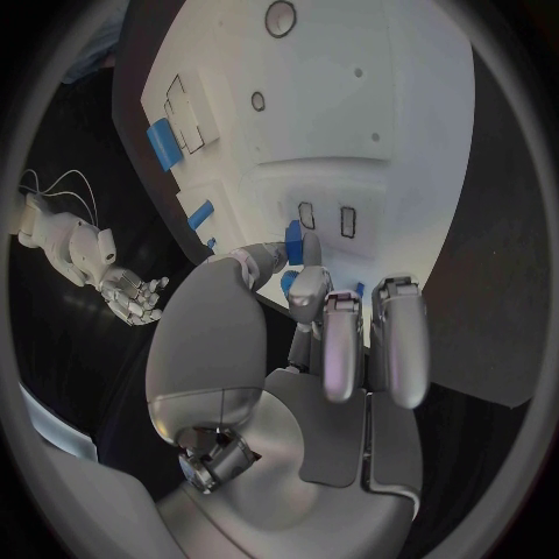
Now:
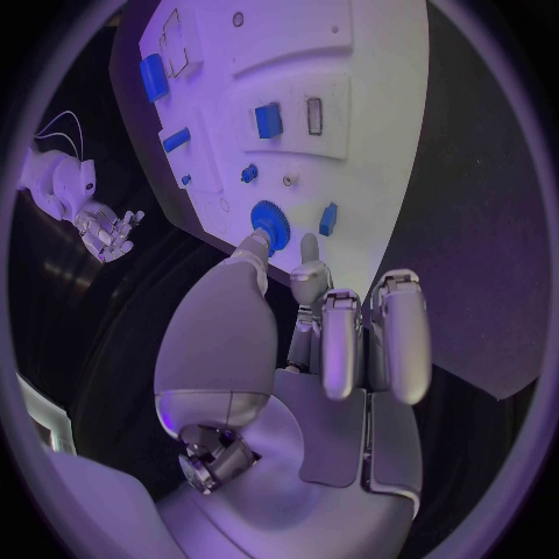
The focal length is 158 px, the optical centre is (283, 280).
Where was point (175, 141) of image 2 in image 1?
[199, 217]
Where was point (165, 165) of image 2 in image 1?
[185, 218]
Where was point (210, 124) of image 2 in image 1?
[233, 198]
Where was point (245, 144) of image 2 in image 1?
[274, 228]
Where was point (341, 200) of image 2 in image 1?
[368, 283]
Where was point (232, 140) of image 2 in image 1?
[259, 218]
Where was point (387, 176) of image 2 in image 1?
[411, 271]
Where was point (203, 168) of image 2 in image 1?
[229, 236]
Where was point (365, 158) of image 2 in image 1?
[392, 257]
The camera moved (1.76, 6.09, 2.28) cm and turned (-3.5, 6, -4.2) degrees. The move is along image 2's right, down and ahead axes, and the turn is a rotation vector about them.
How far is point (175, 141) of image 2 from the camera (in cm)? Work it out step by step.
Match in image 1: (199, 217)
Lens distortion: too large to triangulate
Depth by eye: about 15.0 cm
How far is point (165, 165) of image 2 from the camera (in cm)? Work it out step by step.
Match in image 1: (185, 218)
Lens distortion: too large to triangulate
Depth by eye: about 28.3 cm
